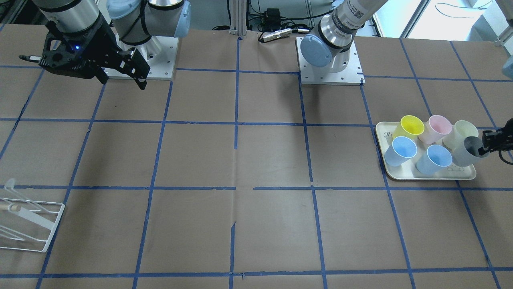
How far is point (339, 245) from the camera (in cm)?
78.2
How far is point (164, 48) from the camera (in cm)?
110.6
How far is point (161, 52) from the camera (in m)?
1.09
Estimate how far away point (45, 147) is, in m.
0.89
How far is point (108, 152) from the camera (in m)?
0.90
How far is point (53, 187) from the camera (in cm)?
82.7
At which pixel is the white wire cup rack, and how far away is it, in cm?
(25, 224), 76.9 cm
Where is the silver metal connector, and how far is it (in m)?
(278, 33), 1.182 m
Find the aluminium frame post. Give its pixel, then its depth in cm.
(238, 27), 116.0 cm
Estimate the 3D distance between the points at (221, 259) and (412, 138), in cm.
69.5
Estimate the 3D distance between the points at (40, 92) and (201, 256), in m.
0.82
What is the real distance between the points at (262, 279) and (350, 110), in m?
0.65
